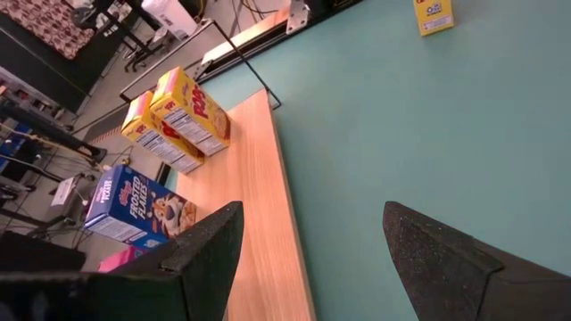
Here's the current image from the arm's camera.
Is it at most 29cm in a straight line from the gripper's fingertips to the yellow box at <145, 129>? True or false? False.
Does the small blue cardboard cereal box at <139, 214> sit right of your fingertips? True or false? False.
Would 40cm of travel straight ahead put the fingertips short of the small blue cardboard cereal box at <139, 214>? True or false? False.
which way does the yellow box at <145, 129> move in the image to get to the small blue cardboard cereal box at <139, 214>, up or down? Down.
